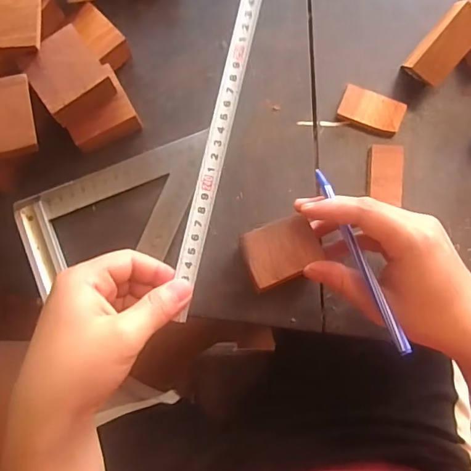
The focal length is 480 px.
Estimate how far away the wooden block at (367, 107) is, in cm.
42.3
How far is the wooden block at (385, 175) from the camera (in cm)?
41.3
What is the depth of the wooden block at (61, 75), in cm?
39.3
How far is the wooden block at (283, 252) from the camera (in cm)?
35.6
